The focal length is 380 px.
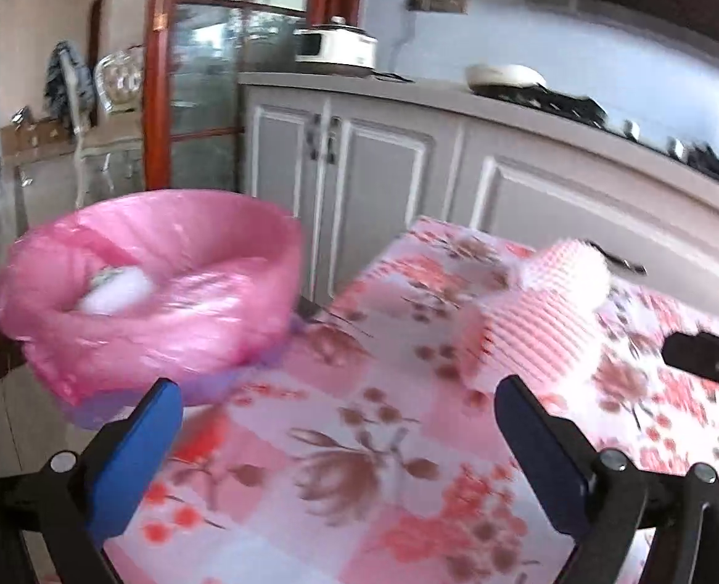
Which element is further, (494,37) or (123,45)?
(123,45)

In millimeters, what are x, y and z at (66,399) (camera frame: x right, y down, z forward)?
(-191, 74, 189)

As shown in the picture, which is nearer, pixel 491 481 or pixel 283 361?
pixel 491 481

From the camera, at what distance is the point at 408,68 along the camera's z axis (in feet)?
4.182

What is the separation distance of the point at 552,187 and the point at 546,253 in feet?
1.179

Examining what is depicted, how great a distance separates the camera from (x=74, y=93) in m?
1.544

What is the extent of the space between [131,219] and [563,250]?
17.60 inches

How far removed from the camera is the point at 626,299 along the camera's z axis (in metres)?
0.432

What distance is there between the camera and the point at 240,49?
1148 mm

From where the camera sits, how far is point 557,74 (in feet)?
3.134

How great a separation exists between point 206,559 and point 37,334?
16.6 cm

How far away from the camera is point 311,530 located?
0.170 metres

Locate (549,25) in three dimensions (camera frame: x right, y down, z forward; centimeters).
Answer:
(63.0, -84.5, 89.0)

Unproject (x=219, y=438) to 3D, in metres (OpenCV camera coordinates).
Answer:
(-0.084, 0.091, 0.210)

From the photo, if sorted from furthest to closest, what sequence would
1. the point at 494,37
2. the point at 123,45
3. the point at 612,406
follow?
the point at 123,45 > the point at 494,37 > the point at 612,406

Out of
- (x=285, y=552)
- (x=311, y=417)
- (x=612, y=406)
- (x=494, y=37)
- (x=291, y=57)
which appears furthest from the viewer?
(x=291, y=57)

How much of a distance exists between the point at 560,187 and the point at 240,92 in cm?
117.9

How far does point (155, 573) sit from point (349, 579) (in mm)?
96

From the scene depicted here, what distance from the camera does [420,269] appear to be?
42.9 cm

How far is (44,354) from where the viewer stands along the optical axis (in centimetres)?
18.3

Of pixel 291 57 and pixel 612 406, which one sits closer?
pixel 612 406

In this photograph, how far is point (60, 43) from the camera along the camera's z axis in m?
1.371

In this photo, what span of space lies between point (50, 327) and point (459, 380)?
0.926 feet
